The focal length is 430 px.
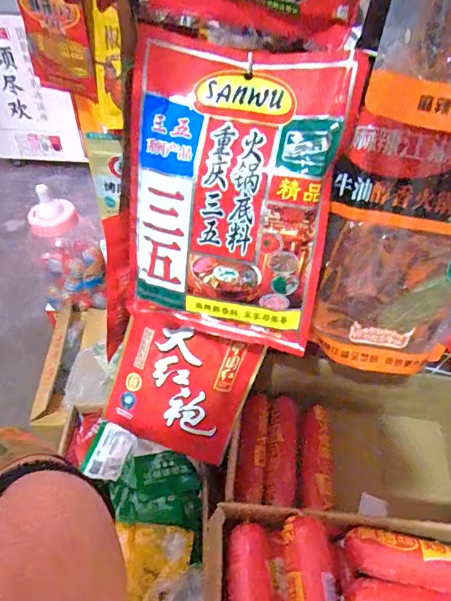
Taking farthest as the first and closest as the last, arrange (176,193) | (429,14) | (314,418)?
(314,418), (176,193), (429,14)

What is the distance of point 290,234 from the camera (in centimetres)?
36.4

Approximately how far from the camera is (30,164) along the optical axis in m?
1.96

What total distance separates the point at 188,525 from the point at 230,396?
0.976ft

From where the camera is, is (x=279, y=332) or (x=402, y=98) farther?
(x=279, y=332)

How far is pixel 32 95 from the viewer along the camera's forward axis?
1.71 meters

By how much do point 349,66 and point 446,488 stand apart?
60.6cm

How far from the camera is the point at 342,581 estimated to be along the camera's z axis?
414mm

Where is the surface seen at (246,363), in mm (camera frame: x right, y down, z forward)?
(26, 79, 537)

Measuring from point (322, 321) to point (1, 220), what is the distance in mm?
1779

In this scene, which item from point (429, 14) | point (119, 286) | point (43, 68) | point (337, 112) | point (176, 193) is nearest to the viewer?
point (429, 14)

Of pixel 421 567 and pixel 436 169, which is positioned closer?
pixel 436 169

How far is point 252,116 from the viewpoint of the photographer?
35.1 cm

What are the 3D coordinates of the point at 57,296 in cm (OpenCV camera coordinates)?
(-44.7, -1.0, 114.3)

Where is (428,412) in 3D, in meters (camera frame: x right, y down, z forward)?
(0.306, 0.168, 0.646)

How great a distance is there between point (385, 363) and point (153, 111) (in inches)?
12.67

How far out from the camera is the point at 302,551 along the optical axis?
1.383ft

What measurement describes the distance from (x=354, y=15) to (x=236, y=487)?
1.733ft

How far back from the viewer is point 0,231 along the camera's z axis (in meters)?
1.81

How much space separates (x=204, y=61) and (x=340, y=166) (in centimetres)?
14.1

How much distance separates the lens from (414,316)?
0.43 m

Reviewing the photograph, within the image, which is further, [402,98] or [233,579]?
[233,579]

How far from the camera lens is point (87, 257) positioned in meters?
1.11
